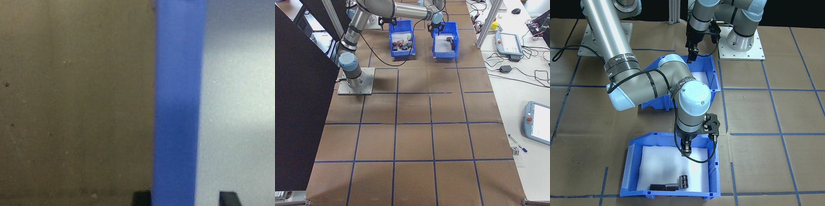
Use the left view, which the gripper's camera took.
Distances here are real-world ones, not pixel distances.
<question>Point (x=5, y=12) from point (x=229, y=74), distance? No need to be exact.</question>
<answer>~0.13 meters</answer>
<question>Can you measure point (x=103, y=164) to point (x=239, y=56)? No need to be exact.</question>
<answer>~0.11 meters</answer>
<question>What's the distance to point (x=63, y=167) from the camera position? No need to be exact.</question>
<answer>~0.23 meters</answer>
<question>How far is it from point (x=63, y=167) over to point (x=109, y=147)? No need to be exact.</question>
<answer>~0.03 meters</answer>
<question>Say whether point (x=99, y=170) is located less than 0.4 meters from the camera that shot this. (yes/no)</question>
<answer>Yes</answer>
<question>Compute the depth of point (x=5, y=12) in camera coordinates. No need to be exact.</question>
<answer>~0.21 meters</answer>
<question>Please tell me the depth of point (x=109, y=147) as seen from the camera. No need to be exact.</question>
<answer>~0.23 meters</answer>
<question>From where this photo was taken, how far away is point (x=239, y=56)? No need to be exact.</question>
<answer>~0.22 meters</answer>
